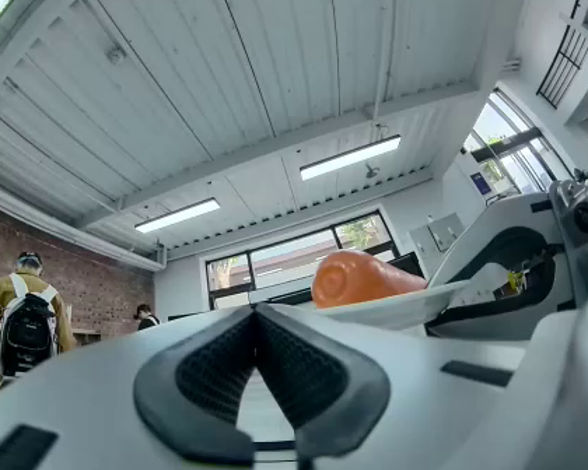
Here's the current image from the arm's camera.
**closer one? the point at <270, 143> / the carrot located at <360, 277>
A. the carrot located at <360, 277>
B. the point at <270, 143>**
A

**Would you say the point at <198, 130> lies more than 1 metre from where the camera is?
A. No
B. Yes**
B

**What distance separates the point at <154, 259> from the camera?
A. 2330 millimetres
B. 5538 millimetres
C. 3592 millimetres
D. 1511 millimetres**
C

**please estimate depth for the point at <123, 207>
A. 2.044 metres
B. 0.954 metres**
A

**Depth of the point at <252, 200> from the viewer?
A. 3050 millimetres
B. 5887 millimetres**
A

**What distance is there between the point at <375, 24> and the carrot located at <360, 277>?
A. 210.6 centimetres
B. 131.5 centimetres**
A

